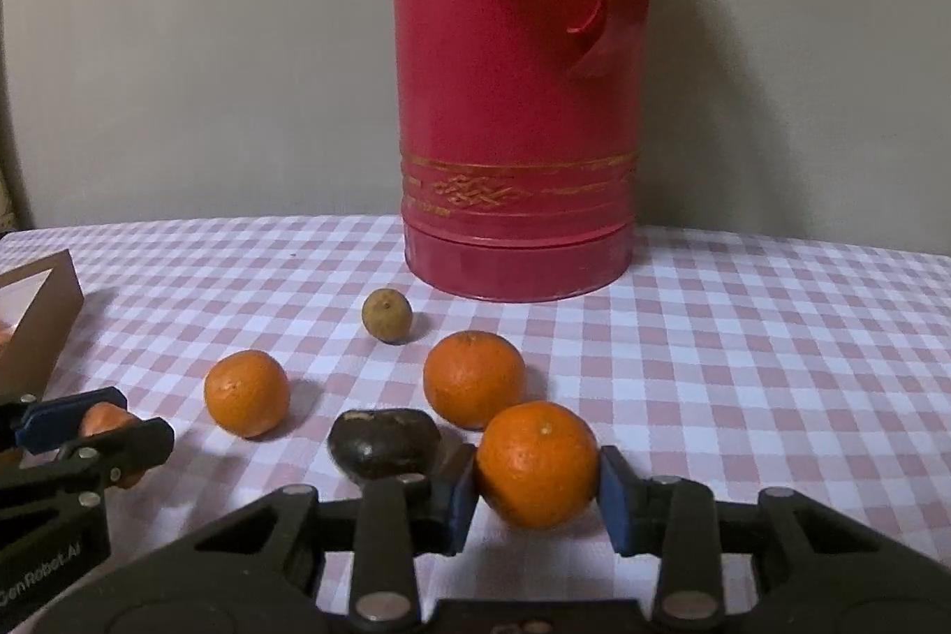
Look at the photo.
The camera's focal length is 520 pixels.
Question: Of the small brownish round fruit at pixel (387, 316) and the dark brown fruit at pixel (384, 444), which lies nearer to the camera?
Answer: the dark brown fruit

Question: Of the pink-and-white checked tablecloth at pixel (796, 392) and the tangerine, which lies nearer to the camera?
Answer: the tangerine

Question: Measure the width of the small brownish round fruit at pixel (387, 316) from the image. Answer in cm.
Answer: roughly 2.8 cm

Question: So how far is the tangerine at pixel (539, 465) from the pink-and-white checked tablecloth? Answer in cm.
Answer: roughly 16.4 cm

